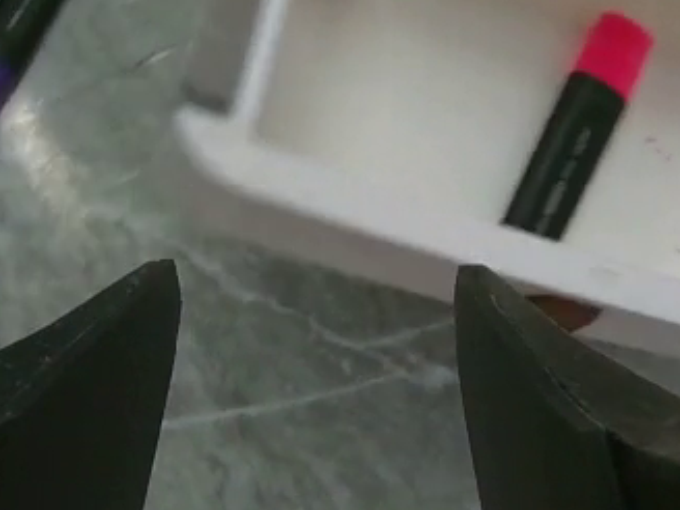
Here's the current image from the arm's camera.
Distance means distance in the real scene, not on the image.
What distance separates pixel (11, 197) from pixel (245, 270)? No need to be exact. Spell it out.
Twelve centimetres

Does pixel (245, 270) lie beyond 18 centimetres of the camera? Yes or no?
Yes

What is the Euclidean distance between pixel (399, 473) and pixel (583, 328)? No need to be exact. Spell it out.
Twenty-one centimetres

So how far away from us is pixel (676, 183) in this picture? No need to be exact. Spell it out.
Thirty-four centimetres

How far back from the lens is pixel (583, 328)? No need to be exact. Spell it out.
Twenty-seven centimetres

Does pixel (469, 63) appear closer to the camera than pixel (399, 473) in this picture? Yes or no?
Yes

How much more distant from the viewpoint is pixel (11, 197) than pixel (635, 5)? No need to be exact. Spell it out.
Eight centimetres

